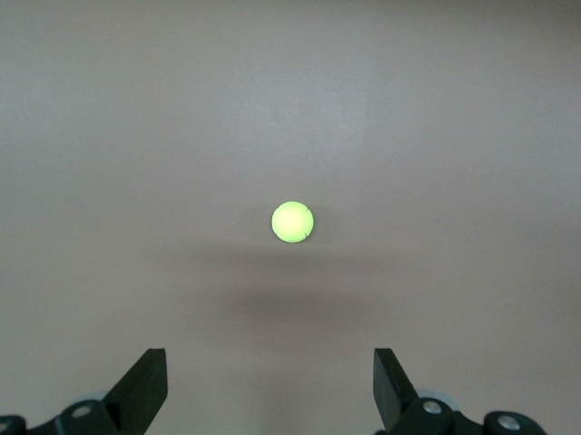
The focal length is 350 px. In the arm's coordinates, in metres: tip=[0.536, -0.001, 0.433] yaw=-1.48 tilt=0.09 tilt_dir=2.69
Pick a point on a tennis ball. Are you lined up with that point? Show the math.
Tennis ball: pixel (293, 221)
Spot straight below the gripper: (298, 220)
Error right in the picture ≈ -0.007 m
Error up in the picture ≈ -0.001 m
Picture right, in the arm's axes = (cos(yaw), sin(yaw)) = (cos(-1.48), sin(-1.48)) = (0.091, -0.996)
Picture up, in the arm's axes = (-sin(yaw), cos(yaw)) = (0.996, 0.091)
Move = error right × picture right + error up × picture up = -0.007 × (0.091, -0.996) + (-0.001) × (0.996, 0.091) = (-0.002, 0.007) m
Target = tip + move = (0.536, -0.001) + (-0.002, 0.007) = (0.534, 0.006) m
Distance to move = √((-0.002)² + 0.007²) = 0.007 m
Lined up (within 0.02 m)? 0.007 < 0.02, so yes
